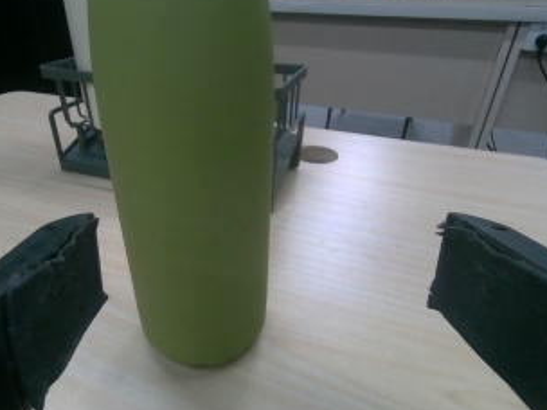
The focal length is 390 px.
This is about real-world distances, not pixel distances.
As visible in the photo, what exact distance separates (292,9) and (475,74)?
68.9cm

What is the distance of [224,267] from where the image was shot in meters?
0.170

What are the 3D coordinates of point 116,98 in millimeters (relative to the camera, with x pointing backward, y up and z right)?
(-131, 37, -55)

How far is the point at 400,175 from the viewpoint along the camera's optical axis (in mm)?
412

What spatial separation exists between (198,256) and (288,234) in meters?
0.152

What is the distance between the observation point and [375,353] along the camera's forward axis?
0.718 ft

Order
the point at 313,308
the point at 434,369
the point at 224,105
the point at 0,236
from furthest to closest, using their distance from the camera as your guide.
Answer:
the point at 0,236 → the point at 313,308 → the point at 434,369 → the point at 224,105

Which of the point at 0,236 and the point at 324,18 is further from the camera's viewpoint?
the point at 324,18

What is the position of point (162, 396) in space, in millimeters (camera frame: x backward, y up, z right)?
(-185, -93, -54)

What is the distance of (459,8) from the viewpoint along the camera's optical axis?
1.319m

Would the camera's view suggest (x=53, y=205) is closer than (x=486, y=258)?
No

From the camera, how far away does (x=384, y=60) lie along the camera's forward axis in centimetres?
149.5

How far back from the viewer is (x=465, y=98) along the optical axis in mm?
1480

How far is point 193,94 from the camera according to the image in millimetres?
127

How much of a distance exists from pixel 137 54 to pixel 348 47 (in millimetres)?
1527

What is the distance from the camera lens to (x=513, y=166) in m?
0.445

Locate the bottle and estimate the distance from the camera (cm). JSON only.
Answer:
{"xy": [182, 168], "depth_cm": 14.1}

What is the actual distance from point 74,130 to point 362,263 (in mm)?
399
